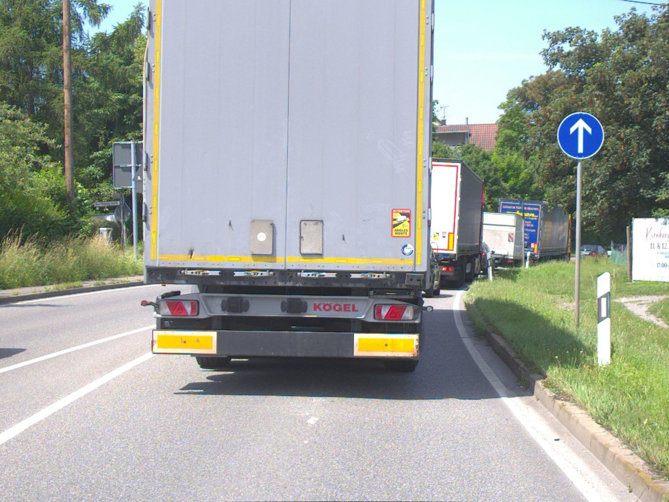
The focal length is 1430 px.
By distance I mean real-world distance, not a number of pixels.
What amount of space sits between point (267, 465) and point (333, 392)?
13.5 feet

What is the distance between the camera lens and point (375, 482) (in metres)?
8.60

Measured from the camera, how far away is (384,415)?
1199 centimetres

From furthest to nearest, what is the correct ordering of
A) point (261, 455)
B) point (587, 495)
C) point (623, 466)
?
point (261, 455) → point (623, 466) → point (587, 495)

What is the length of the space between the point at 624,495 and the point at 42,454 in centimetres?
385

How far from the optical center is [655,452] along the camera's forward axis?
869 cm

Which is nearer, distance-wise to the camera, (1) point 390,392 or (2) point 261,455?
(2) point 261,455

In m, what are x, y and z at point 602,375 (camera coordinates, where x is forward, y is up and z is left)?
(13.17, -1.14, -2.47)

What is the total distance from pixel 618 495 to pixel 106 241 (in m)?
31.8

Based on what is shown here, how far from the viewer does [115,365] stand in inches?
616

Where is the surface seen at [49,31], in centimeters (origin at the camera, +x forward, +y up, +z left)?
(5095, 776, 1013)

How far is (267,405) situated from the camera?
40.5 ft

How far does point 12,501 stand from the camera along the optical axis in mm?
7951

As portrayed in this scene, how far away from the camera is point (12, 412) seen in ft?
38.2

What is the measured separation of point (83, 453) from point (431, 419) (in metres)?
3.35

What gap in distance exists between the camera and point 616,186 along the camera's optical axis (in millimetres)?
44013

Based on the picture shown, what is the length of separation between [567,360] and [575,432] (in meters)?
3.49

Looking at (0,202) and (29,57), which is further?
(29,57)

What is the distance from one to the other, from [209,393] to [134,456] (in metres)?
3.56

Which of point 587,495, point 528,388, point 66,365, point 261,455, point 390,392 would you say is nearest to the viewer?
point 587,495

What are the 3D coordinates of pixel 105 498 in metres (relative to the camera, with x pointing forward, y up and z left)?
(8.14, -1.39, 1.30)

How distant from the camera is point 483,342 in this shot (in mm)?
20106

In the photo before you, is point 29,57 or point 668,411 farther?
point 29,57
